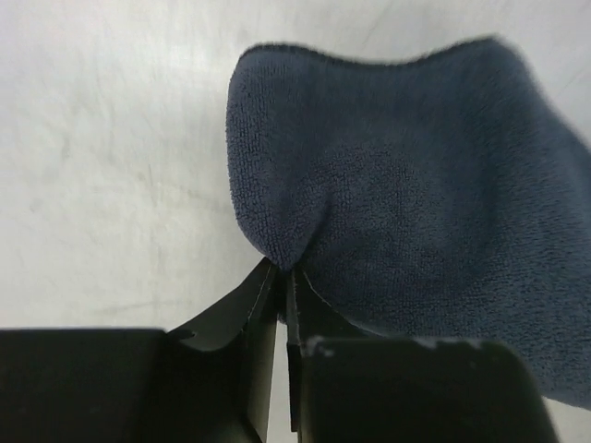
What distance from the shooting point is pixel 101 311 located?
27.0 centimetres

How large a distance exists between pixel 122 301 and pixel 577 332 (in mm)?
275

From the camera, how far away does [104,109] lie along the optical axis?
228 mm

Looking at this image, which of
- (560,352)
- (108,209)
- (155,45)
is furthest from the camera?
(108,209)

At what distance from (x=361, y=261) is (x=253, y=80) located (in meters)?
0.094

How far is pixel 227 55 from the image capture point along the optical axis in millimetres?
224

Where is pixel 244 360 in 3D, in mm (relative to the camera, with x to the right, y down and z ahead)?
(-10, 28, 76)

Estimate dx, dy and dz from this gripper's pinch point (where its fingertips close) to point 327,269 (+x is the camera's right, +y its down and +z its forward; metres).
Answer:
(0.020, 0.002, 0.010)

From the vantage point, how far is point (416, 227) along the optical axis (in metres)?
0.173

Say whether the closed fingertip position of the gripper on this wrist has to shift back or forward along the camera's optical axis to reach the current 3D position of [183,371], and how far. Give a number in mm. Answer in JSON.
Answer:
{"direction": "back", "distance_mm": 105}

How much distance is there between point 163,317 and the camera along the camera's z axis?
0.275 m

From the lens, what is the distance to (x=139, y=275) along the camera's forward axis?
10.36 inches

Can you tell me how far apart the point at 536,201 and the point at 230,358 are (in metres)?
0.166

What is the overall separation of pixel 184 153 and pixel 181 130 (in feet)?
0.049

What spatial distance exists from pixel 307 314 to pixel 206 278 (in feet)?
0.630

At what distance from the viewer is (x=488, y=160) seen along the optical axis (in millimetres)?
179

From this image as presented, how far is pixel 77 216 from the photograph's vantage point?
0.247m

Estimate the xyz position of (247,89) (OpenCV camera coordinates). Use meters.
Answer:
(-0.020, -0.059, 0.156)

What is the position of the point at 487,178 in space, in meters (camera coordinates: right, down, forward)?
(0.096, -0.023, 0.178)

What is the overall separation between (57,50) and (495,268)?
0.273 metres

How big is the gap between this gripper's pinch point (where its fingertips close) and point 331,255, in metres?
0.025

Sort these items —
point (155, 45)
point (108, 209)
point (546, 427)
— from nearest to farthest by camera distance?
point (546, 427) → point (155, 45) → point (108, 209)

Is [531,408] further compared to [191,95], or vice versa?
[191,95]

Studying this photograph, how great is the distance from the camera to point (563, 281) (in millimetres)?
161

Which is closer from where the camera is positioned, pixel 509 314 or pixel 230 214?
pixel 509 314

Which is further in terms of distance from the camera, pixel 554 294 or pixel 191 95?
pixel 191 95

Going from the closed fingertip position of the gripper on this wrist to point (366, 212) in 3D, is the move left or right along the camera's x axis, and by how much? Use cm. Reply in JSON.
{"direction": "right", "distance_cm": 3.9}
